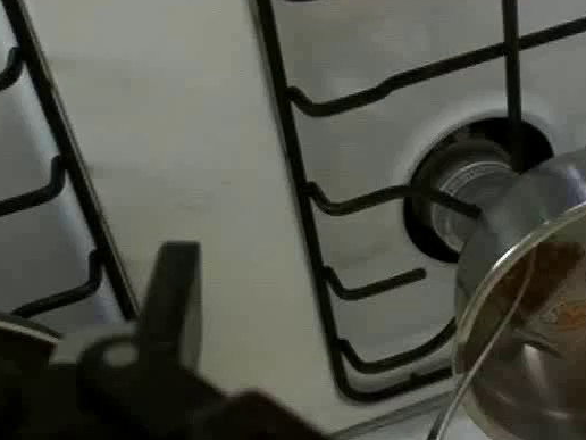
### how far is the white bench at (161, 88) from pixel (180, 423) in real life
Answer in centimeters. Number only.
31.0

### Please estimate how far pixel (228, 220) lies from pixel (333, 325). Answer in centimeters. Number only.
10.2

### Depth ordering question: the white bench at (161, 88) in front of pixel (180, 423) relative to the camera?
no

### For my depth test, please say which of pixel (69, 33) and pixel (311, 132) is the farther object.
pixel (311, 132)

### is pixel (103, 230) further away than 98cm from cam
no

### For my depth test, please say which of pixel (190, 380) and pixel (228, 220) is the farther object.
pixel (228, 220)

